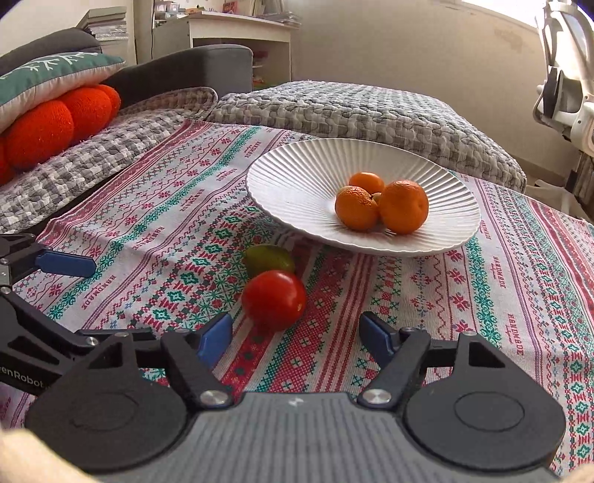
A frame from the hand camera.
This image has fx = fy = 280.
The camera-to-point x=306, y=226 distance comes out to 0.186 meters.
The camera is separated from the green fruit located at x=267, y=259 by 0.178 meters.
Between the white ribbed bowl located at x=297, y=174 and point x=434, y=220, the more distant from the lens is the white ribbed bowl located at x=297, y=174.
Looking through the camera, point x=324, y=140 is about 0.303 meters away.
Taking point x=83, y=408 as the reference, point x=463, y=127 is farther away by 0.333 meters.
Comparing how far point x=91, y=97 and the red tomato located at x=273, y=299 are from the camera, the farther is point x=91, y=97.
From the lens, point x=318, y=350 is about 0.149 meters away.
